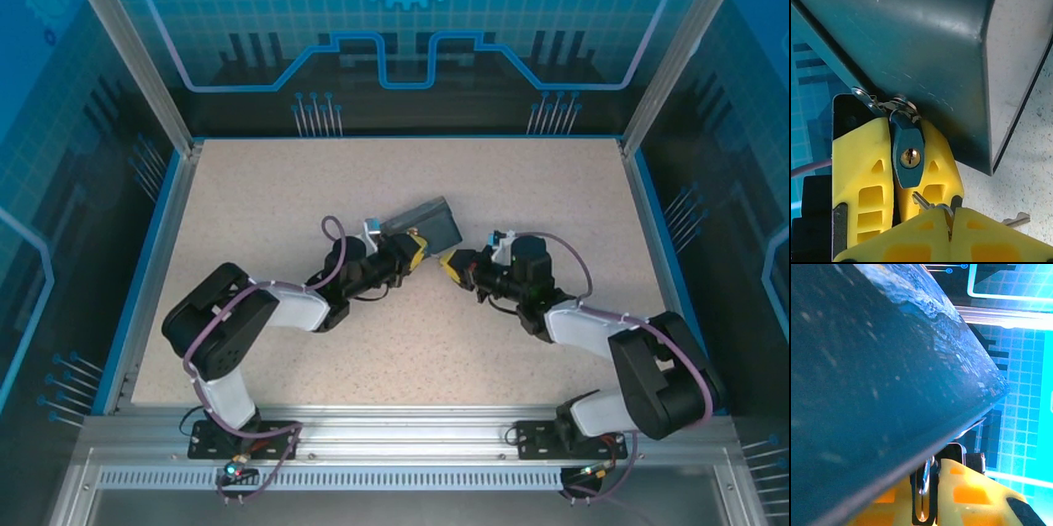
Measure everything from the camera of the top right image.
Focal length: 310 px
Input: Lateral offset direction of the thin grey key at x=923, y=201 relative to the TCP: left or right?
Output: That's left.
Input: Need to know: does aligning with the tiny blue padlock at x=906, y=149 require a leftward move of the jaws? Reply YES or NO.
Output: YES
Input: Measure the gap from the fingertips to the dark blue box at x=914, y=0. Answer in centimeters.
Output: Close to 6.5 cm.
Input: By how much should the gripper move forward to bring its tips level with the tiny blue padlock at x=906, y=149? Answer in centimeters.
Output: Roughly 3.3 cm.
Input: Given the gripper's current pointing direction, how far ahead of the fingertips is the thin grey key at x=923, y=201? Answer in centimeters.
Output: 3.2 cm along the approach axis.
